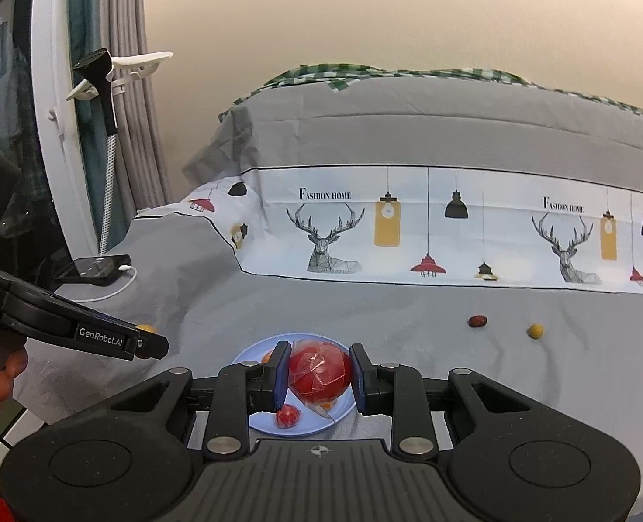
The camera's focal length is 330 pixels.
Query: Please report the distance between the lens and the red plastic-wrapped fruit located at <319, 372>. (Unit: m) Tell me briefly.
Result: The red plastic-wrapped fruit located at <319, 372> lies at roughly 0.120 m from the camera.
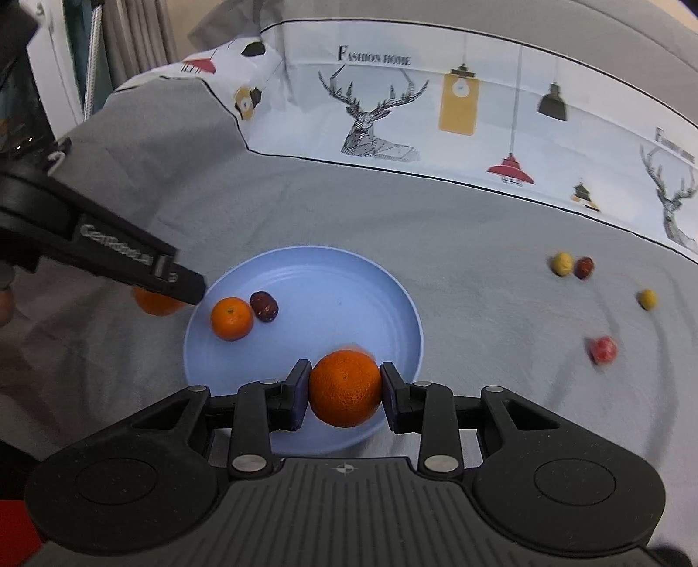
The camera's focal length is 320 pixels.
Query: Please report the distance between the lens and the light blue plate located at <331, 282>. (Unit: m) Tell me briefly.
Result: The light blue plate located at <331, 282> lies at roughly 0.315 m from the camera.
